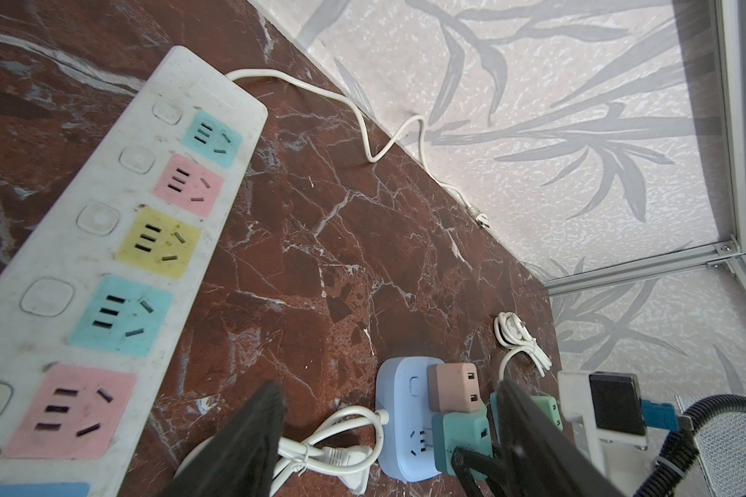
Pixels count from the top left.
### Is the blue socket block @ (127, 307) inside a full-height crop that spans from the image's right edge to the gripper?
No

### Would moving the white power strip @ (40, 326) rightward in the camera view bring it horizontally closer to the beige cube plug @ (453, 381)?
Yes

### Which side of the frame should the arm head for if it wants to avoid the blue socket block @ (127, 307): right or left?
Right

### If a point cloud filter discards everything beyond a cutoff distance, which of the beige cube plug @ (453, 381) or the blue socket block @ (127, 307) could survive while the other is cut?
The blue socket block

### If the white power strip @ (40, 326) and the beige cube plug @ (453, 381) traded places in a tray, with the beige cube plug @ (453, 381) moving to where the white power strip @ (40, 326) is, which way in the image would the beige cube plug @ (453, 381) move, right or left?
Left

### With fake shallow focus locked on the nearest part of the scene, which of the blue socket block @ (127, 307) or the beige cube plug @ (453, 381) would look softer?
The beige cube plug

